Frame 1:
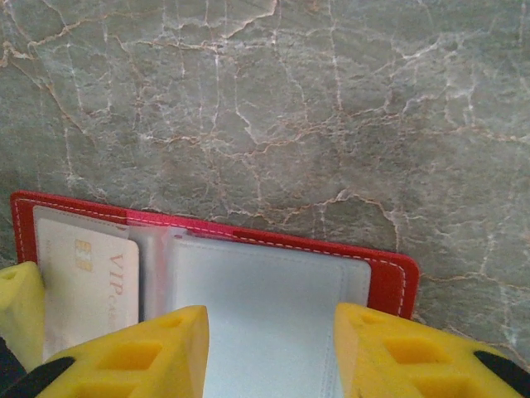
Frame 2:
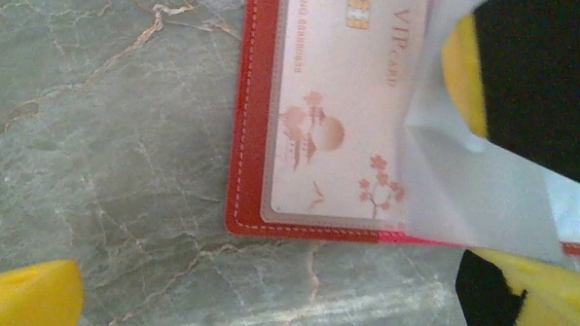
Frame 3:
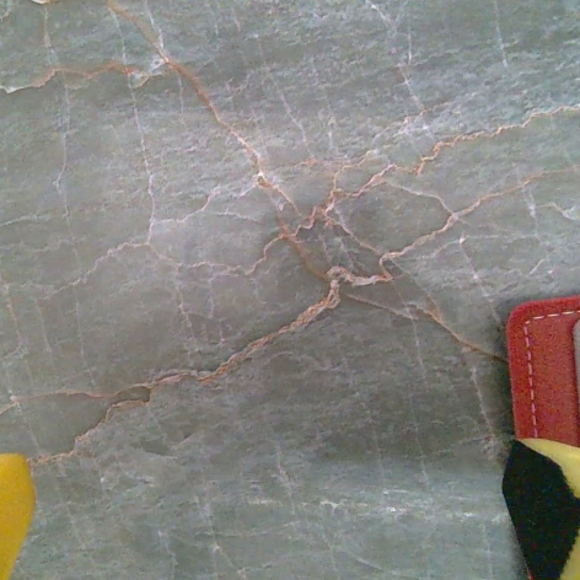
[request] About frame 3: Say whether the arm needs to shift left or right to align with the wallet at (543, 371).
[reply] Right.
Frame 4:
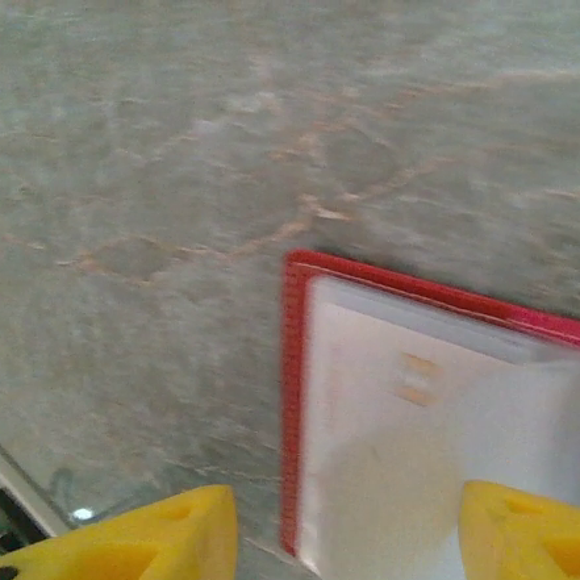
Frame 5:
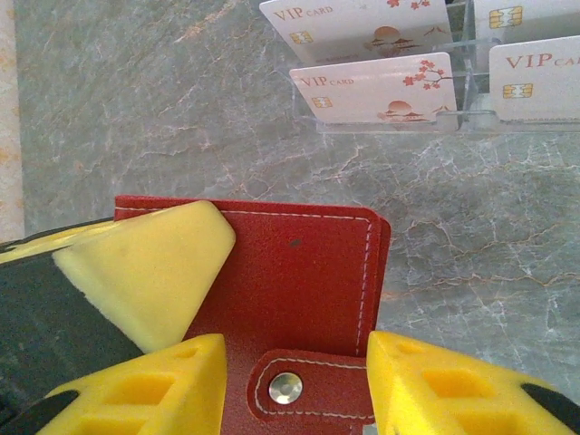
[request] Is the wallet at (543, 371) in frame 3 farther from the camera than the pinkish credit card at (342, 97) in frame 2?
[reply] No.
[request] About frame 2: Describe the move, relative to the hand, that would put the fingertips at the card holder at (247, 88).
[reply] 0.8 centimetres to the left, then 2.4 centimetres up, then 6.2 centimetres forward.
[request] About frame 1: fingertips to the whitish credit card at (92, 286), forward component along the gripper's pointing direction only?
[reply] 3.1 centimetres.
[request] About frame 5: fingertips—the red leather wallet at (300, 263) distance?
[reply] 2.3 centimetres.
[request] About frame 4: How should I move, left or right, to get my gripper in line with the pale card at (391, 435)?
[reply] Right.
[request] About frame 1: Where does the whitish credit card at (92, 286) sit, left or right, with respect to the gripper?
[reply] Left.
